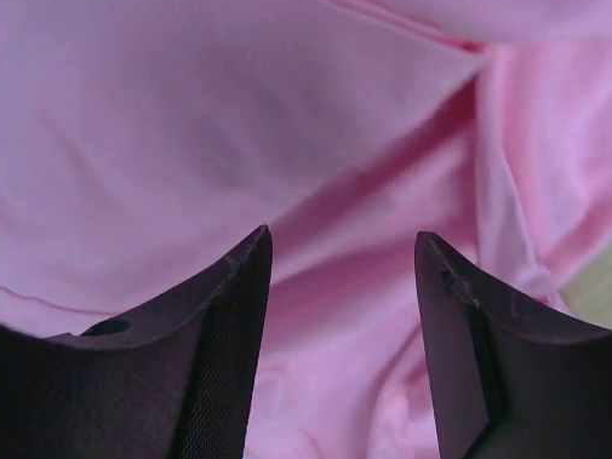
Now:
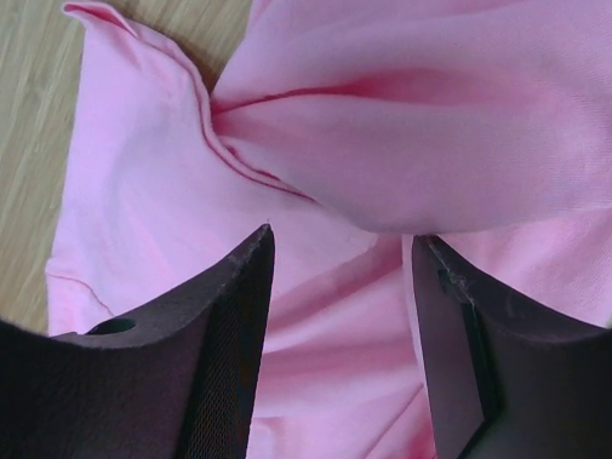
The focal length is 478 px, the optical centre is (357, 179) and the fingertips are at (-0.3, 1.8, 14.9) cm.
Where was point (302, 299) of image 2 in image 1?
[324, 204]
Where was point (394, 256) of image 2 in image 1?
[460, 112]
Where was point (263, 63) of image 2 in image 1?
out of view
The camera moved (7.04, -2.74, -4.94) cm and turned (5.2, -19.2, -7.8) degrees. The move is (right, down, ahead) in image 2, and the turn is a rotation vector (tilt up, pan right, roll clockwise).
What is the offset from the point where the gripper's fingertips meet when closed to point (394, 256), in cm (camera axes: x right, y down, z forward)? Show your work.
In image 1: (460, 112)
Lens distortion: small
Corrected for the turn = (460, 112) rotated by (-5.2, 19.2, 7.8) degrees = (653, 178)
Shift in x = 653 − 394 = 259 px
Pixels from centre = 653 − 357 = 296 px
Depth = (focal length × move right − pixels from centre × move ahead) ÷ shift = (478 × 7.04 − 296 × (-4.94)) ÷ 259 = (3365.12 − (-1462.24)) ÷ 259 = 4827.36 ÷ 259 = 18.6 cm
Right of the camera = (x − centre x) × depth ÷ focal length = (394 − 357) × 18.6 ÷ 478 = 1.4 cm
Down from the camera = (y − centre y) × depth ÷ focal length = (256 − 179) × 18.6 ÷ 478 = 3.0 cm
From the fingertips = (right, down, depth) − fingertips = (1.4, 3.0, 18.6) − (-0.3, 1.8, 14.9) = (1.7, 1.2, 3.7) cm
If I closed now, would that point be between the fingertips? no
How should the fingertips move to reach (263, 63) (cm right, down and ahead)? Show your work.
In image 1: out of view, so can't triangulate
Estimated depth ≈ 15.7 cm
Right of the camera = (x − centre x) × depth ÷ focal length = (263 − 357) × 15.7 ÷ 478 = -3.1 cm
Down from the camera = (y − centre y) × depth ÷ focal length = (63 − 179) × 15.7 ÷ 478 = -3.8 cm
From the fingertips = (right, down, depth) − fingertips = (-3.1, -3.8, 15.7) − (-0.3, 1.8, 14.9) = (-2.8, -5.6, 0.8) cm
If I closed now, would that point be between the fingertips? no
